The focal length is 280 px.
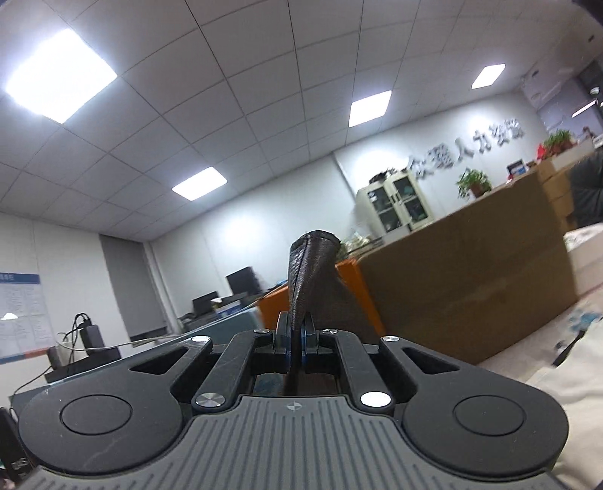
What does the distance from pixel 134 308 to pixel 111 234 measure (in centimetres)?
109.8

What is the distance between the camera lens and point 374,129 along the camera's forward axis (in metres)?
3.75

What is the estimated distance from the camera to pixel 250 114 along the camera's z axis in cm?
245.3

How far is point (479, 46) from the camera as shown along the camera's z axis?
2126 millimetres

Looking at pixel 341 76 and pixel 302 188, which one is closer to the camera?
pixel 341 76

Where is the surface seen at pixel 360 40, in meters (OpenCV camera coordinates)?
(0.586, -1.797, 1.866)

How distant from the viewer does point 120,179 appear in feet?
7.87

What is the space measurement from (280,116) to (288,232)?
1749mm

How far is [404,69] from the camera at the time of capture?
8.069 ft

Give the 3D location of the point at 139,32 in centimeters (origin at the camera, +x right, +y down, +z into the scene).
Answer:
(-89.2, -127.0, 108.5)

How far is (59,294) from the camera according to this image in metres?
2.12

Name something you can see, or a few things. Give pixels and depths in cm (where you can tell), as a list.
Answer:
- orange box [358, 286]
- big cardboard box [471, 287]: 41.8 cm
- pale printed cloth [565, 362]
- jacket [309, 271]

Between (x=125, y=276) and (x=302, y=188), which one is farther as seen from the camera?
(x=302, y=188)

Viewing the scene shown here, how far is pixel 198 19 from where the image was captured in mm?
1200

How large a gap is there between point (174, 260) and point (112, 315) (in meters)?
1.51

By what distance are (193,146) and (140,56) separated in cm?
128.9

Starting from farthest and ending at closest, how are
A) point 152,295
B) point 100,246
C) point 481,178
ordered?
point 152,295 > point 100,246 > point 481,178

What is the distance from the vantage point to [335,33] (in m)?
1.73
